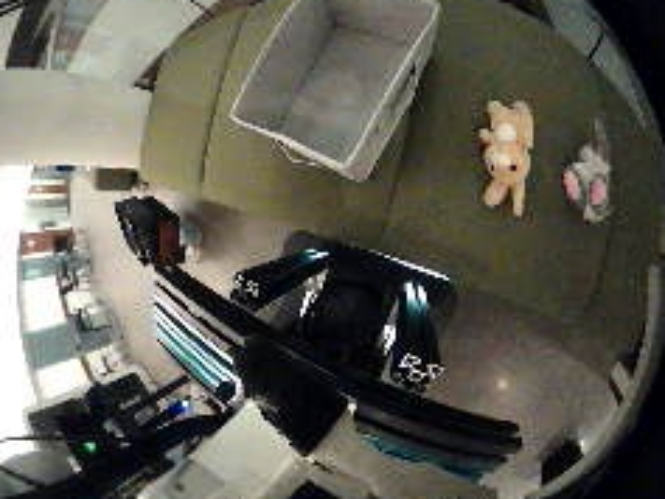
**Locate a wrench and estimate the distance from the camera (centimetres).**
This image doesn't seem to have a wrench in it.

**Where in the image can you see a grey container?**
column 335, row 77

